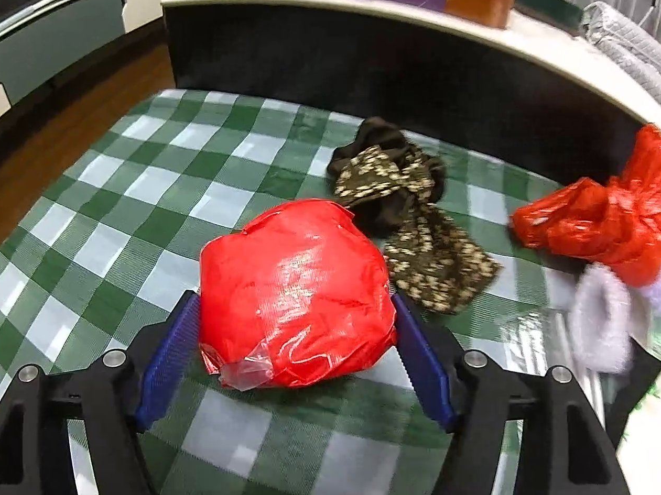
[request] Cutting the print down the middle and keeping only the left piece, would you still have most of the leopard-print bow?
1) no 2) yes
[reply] 1
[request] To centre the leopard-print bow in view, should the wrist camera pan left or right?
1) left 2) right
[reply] 2
